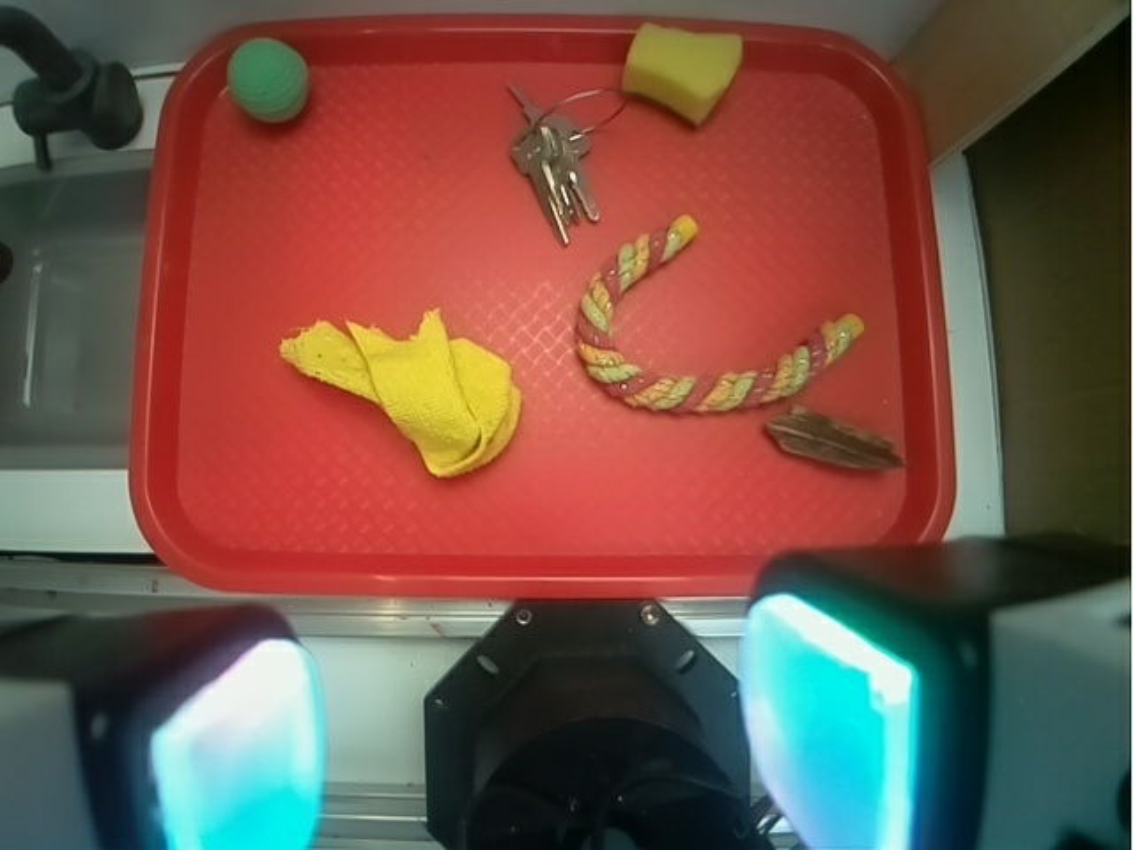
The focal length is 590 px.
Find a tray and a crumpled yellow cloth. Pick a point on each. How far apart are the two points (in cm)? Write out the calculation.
Tray: at (709, 516), depth: about 29.4 cm
Crumpled yellow cloth: at (420, 394), depth: about 25.0 cm
Difference across the image: about 14.9 cm
Depth difference = 29.4 - 25.0 = 4.4 cm
Distance = sqrt(difference across the image^2 + depth difference^2) = sqrt(14.9^2 + 4.4^2) = 15.5 cm
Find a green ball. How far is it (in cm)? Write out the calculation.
Pixel: (268, 80)
Opposite edges: (268, 38), (268, 123)
Apparent size = 123 - 38 = 85 px
Actual size: about 4.4 cm
Depth = focal length * actual size / apparent size = 590 * 4.4 / 85 = 30.5 cm
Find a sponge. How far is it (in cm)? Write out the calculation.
Pixel: (682, 71)
Opposite edges: (632, 41), (729, 86)
Apparent size = sqrt((729 - 632)^2 + (86 - 41)^2) = 107 px
Actual size: about 5.4 cm
Depth = focal length * actual size / apparent size = 590 * 5.4 / 107 = 29.8 cm
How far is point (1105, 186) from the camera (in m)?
0.229
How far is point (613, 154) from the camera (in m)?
0.311
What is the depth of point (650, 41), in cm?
28.8
